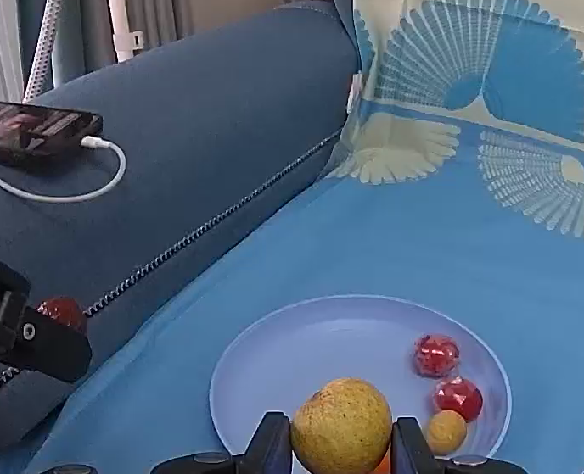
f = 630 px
**Question:** I need to know if the spot at column 505, row 308 is closer than 0.31 m to the camera.
**Answer:** no

**Question:** I need to know if the spot at column 99, row 45 is closer than 2 m to the camera.
**Answer:** yes

**Question:** I need to know if the spot at column 2, row 179 is closer than 0.7 m to the camera.
**Answer:** yes

**Question:** I need to know if the spot at column 434, row 227 is closer than 1 m to the camera.
**Answer:** yes

**Question:** I need to know if the spot at column 457, row 251 is closer than 0.3 m to the camera.
**Answer:** no

**Question:** I need to know if the spot at column 7, row 408 is closer than 0.6 m to the camera.
**Answer:** yes

**Question:** Work out how far the spot at column 176, row 287 is from the camera's viewpoint.
**Answer:** 0.541 m

